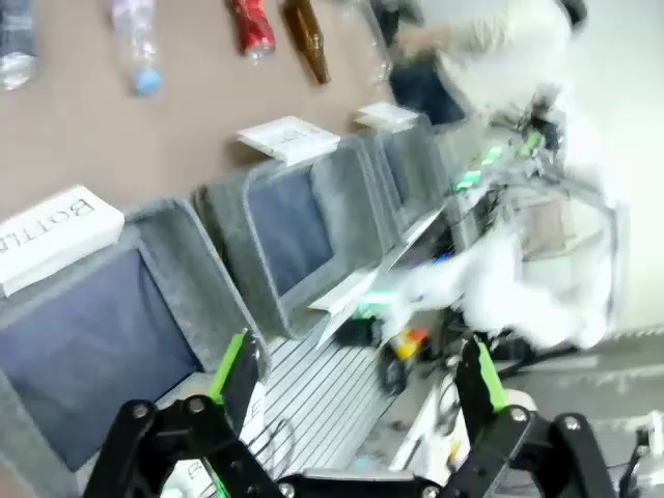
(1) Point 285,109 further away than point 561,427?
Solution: yes
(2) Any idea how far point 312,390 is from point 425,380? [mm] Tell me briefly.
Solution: Measured point to point, point 312,390 and point 425,380 are 511 millimeters apart.
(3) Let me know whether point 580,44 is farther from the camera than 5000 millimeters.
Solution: no
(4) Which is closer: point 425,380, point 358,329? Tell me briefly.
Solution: The nearer to the camera, of point 425,380 and point 358,329, is point 358,329.
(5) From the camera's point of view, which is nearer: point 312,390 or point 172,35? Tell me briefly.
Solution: Between point 172,35 and point 312,390, the nearer to the camera turns out to be point 172,35.
